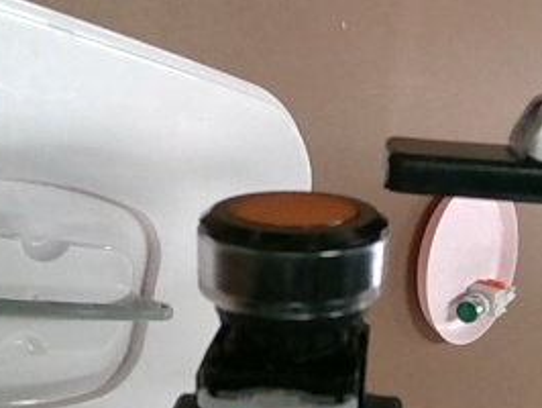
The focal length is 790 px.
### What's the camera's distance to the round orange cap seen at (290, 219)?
Approximately 140 mm.

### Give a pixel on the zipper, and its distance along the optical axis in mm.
Not visible.

